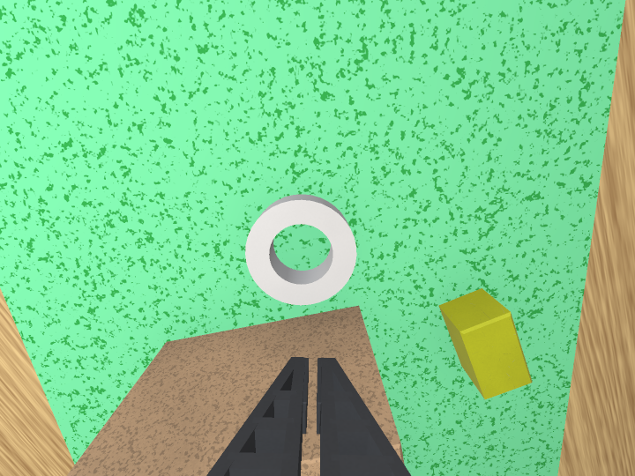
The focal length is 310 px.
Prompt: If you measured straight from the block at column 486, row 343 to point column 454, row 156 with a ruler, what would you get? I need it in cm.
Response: My estimate is 9.8 centimetres.

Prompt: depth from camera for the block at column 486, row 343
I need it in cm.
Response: It's roughly 16.1 centimetres from the lens.

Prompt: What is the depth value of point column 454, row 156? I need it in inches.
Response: That's 6.5 inches.

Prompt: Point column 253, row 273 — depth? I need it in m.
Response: I'd estimate 0.160 metres.

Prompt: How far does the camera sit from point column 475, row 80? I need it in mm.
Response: 154 millimetres or so.

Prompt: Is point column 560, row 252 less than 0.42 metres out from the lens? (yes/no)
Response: Yes.

